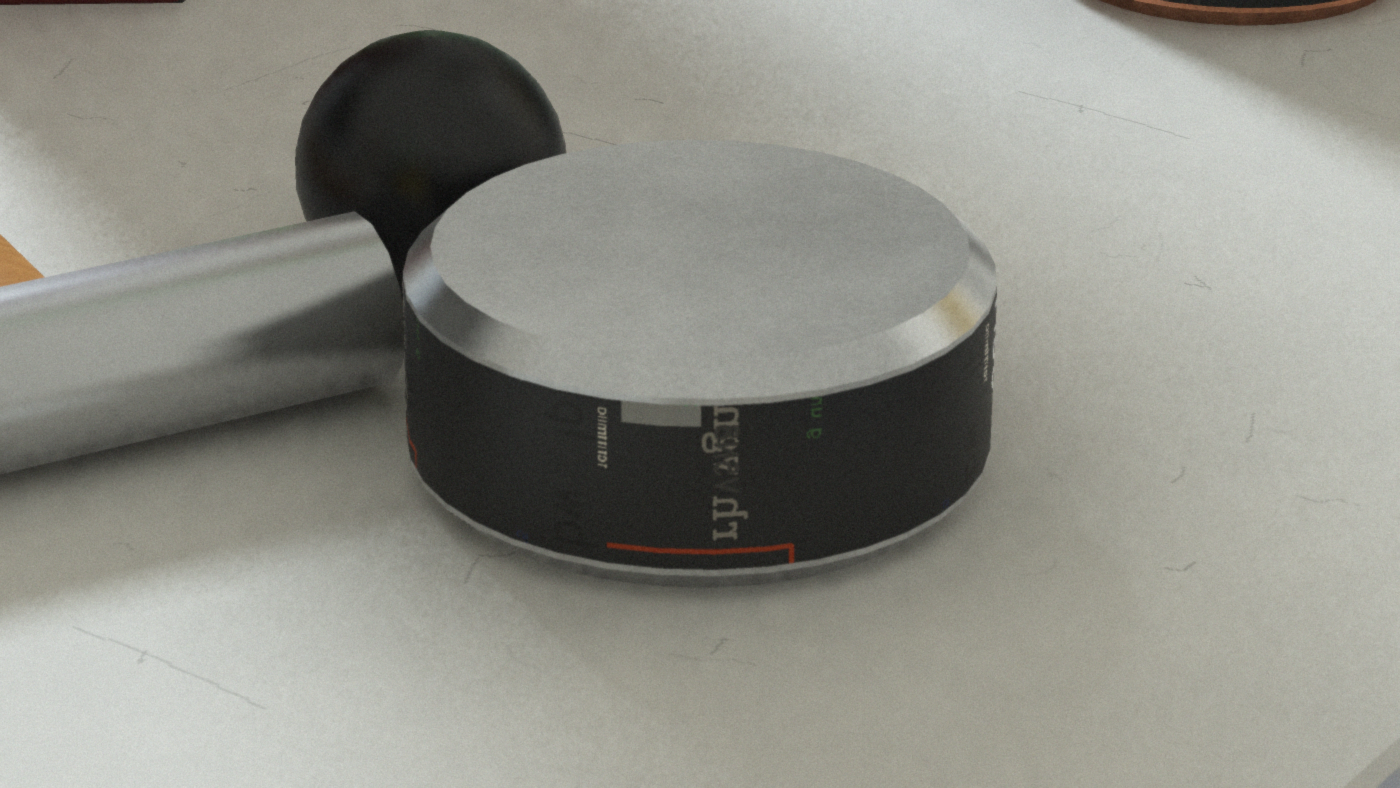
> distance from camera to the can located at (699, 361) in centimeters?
54.8 cm.
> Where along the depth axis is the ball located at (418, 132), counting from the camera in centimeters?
62.1 cm.
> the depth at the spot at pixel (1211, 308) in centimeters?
64.8 cm.
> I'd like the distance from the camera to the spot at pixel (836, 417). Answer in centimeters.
55.3 cm.
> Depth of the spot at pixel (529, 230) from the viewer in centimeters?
58.6 cm.
